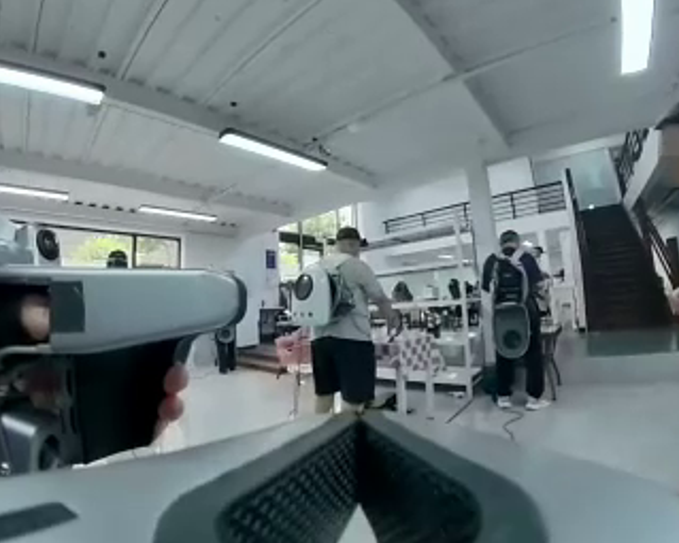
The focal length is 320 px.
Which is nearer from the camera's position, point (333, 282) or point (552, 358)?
point (333, 282)

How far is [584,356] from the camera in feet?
9.114

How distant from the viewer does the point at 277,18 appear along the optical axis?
1680 millimetres

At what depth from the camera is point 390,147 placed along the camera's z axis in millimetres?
3603

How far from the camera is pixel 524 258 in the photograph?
2.477 m

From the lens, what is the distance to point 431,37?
173.4 cm

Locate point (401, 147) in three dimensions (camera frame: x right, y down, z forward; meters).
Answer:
(0.723, -1.468, 3.607)

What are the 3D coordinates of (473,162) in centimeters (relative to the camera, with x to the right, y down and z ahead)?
(155.3, -125.9, 341.8)

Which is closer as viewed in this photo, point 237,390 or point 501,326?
point 501,326

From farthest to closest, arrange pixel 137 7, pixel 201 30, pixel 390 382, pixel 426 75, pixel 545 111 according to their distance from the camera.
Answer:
pixel 390 382, pixel 545 111, pixel 426 75, pixel 201 30, pixel 137 7

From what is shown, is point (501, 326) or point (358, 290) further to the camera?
point (501, 326)

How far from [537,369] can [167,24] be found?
385.2 cm

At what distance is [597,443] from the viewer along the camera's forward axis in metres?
1.612

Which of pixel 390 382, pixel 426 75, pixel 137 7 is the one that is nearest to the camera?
pixel 137 7

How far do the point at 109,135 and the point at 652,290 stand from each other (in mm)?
7648

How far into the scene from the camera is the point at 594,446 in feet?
5.236

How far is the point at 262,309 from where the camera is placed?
18.752 feet

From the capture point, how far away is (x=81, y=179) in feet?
10.754

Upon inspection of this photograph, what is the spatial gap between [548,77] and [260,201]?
4247 millimetres

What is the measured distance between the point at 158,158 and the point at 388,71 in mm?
2822

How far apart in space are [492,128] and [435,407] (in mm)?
2743

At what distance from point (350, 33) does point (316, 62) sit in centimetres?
39.5

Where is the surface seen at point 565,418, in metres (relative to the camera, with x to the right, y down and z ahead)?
(1.771, 1.206, 2.115)
